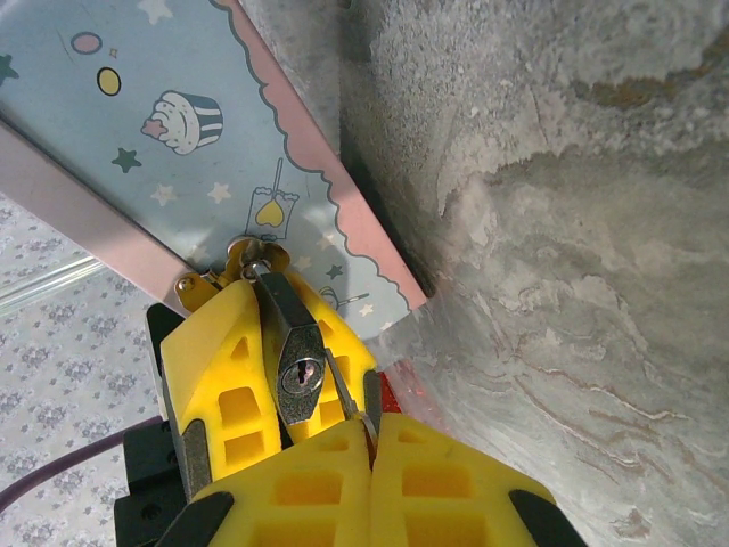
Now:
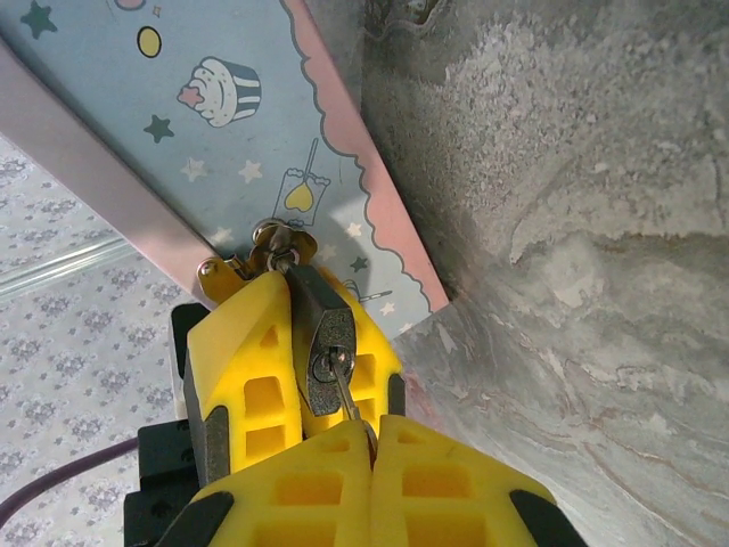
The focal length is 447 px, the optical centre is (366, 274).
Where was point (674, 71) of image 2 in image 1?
[496, 21]
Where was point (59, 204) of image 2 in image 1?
hidden
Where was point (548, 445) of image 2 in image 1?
[494, 388]
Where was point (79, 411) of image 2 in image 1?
[88, 414]
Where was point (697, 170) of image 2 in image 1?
[524, 100]
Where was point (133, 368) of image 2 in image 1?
[139, 371]
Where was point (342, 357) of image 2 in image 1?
moved
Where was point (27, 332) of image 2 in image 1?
[37, 339]
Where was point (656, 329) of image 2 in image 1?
[532, 248]
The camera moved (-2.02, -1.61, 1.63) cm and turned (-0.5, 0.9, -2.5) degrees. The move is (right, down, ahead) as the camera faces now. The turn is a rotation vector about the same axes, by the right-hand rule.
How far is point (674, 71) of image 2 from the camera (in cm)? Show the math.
In image 1: (496, 21)
Lens distortion: small
Corrected for the turn = (496, 21) rotated by (0.5, -0.9, 2.5) degrees = (500, 23)
Disparity in x = 500 − 674 = -174 px
Pixels from centre = 500 − 366 = 134 px
Depth = (focal length × move right − pixels from centre × move ahead) ÷ disparity = (447 × (-2.02) − 134 × 1.63) ÷ (-174) = (-902.94 − 218.42) ÷ (-174) = -1121.36 ÷ (-174) = 6.4 cm
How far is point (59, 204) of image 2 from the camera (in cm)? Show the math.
In image 1: hidden, so can't triangulate
Estimated depth ≈ 69.3 cm
